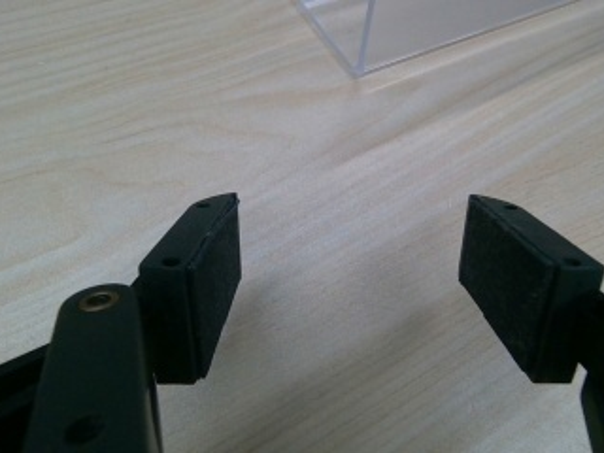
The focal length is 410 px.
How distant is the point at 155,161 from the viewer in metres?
0.133

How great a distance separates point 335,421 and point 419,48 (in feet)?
0.461

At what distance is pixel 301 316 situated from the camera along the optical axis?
111mm

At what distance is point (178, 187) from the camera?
129 millimetres

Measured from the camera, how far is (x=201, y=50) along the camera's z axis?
15.7 centimetres

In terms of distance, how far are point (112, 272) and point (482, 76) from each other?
0.148 meters

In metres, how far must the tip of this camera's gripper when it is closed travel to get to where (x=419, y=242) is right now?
0.030

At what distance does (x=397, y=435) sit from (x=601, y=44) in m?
0.182

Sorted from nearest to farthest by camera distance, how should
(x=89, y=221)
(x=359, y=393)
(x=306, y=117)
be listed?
(x=359, y=393) → (x=89, y=221) → (x=306, y=117)

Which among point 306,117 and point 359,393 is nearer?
point 359,393

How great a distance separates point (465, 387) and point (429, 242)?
42 mm

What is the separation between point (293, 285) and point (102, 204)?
0.062 metres

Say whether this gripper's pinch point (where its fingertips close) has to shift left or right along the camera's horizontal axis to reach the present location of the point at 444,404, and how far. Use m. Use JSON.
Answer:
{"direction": "right", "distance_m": 0.025}

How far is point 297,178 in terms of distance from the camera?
131 millimetres

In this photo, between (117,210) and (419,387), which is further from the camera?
(117,210)

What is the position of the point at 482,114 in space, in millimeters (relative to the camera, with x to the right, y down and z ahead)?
(67, -41, 147)

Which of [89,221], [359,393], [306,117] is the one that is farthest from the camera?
[306,117]

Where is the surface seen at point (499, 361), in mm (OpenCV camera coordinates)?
(53, 36, 106)

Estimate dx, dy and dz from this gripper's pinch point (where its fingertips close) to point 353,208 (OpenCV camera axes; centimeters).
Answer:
(0.5, -0.1, 2.0)

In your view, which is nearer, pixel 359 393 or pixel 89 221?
pixel 359 393

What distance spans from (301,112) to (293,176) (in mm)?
27

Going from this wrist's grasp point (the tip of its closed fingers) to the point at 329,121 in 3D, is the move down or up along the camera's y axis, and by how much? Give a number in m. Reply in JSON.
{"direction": "up", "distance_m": 0.032}

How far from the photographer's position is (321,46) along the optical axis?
160 millimetres

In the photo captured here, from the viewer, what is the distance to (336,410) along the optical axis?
3.96 inches

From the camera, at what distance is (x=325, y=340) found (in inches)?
4.26

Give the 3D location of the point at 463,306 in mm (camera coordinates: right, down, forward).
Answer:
(46, 23, 113)

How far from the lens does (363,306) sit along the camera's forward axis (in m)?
0.113
